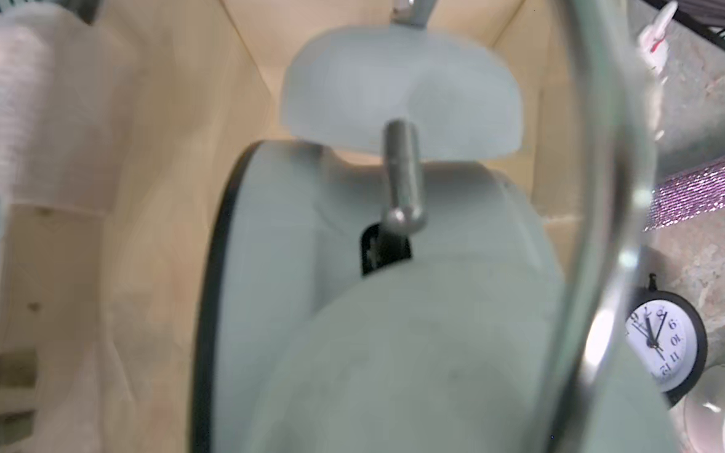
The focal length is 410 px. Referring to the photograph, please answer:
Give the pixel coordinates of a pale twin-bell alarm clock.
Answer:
(413,392)

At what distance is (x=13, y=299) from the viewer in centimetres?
9.6

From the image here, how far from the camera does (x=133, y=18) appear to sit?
0.117m

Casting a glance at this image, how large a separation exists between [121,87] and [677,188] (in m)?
0.389

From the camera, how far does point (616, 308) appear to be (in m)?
0.050

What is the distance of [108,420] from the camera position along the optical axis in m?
0.123

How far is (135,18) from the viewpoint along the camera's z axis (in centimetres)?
11.8

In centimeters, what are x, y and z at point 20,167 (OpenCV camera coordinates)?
(-6.8, -1.1, 9.4)

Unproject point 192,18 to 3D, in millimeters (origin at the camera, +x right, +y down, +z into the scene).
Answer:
(-53, -62, 142)

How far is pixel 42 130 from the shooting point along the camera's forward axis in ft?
0.319

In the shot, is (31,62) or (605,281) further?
(31,62)

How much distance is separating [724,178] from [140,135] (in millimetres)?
421

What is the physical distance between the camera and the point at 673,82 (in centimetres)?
35.7

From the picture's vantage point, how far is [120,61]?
4.56 inches

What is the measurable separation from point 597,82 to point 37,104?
0.106m

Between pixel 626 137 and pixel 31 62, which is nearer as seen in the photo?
pixel 626 137

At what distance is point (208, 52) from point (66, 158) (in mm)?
68

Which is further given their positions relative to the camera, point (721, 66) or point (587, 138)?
point (721, 66)
